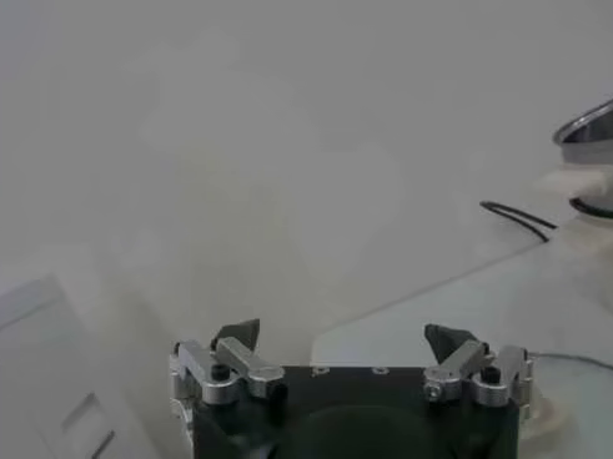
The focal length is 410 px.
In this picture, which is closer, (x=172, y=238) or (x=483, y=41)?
(x=483, y=41)

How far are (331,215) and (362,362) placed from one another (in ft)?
0.821

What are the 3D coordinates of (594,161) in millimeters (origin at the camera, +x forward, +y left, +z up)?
(366, -266, 63)

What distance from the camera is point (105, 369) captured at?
2.148ft

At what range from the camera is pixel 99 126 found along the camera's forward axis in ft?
2.311

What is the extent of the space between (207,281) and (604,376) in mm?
601

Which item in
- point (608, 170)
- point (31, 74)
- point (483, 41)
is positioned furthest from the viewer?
point (31, 74)

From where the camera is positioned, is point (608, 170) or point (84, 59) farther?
point (84, 59)

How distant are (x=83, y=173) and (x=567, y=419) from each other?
0.772 m

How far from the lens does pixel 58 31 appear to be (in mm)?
677

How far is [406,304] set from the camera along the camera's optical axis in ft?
2.358

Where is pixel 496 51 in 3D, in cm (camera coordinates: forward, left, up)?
(64.1, -30.3, 28.3)

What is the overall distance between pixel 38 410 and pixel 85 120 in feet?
1.481

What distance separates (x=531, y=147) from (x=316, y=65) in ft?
1.256

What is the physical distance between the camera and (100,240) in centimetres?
74.9

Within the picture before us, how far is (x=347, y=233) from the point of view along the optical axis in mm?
722

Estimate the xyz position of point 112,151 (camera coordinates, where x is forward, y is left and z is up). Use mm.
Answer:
(712, 330, 133)

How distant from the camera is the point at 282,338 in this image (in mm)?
776

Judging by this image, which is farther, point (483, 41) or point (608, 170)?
point (483, 41)

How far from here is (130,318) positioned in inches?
30.77

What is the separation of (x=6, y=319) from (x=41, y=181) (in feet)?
0.968

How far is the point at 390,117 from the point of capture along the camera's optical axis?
0.673 metres

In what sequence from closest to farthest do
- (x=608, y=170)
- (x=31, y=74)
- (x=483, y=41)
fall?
(x=608, y=170), (x=483, y=41), (x=31, y=74)
